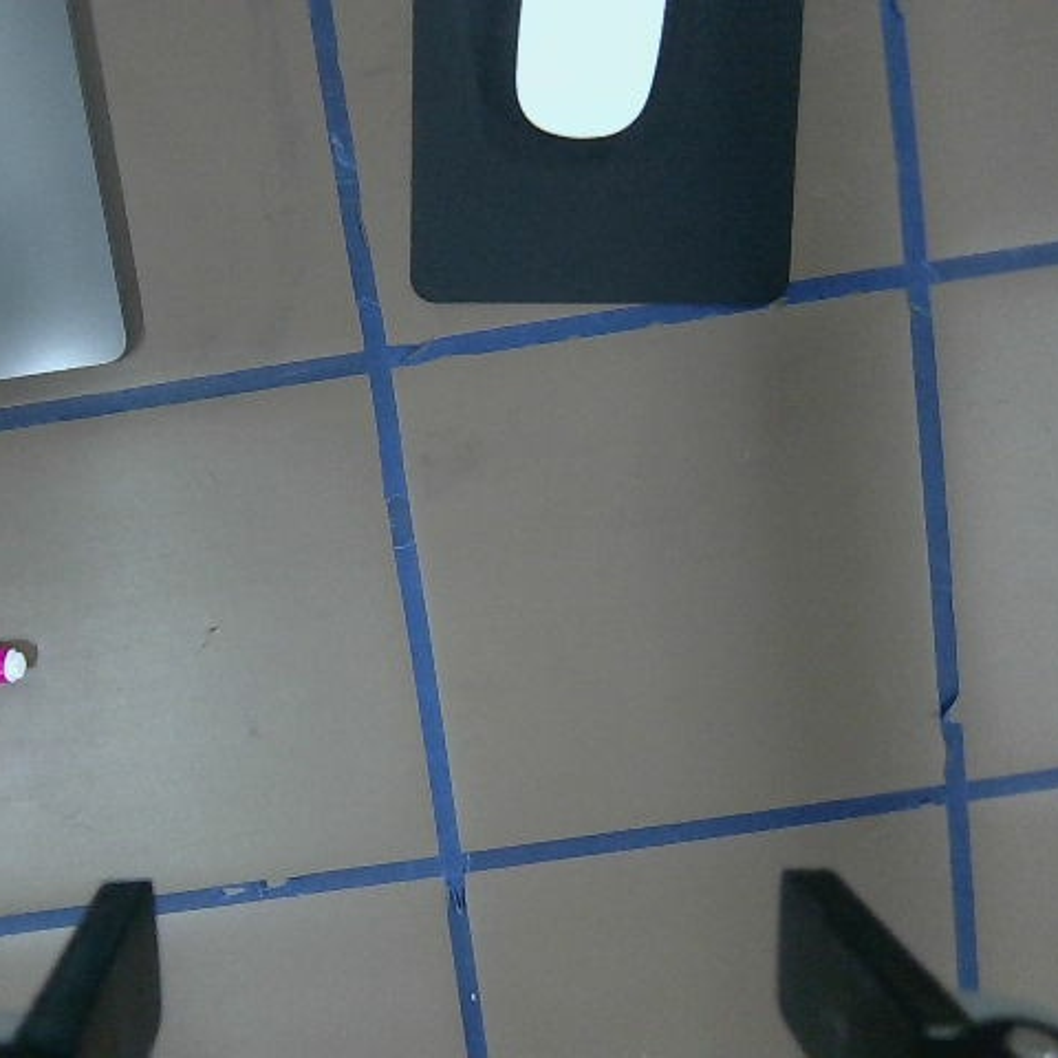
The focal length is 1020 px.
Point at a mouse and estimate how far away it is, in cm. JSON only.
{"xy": [585, 65], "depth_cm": 42.5}
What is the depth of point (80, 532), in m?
0.466
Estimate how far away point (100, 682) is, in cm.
47.6
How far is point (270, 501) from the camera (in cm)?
46.3
